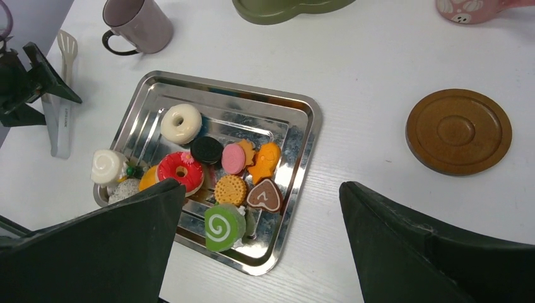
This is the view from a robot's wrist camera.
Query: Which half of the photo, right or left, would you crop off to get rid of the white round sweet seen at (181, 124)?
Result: Left.
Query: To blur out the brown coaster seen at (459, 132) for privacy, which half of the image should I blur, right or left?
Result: Right.
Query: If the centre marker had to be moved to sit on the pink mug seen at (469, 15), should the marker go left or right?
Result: Right.
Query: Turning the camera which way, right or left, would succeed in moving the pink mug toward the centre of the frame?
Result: Right.
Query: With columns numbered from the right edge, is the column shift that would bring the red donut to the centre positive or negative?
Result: Negative.
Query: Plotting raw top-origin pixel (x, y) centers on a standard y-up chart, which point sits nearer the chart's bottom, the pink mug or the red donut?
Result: The pink mug.
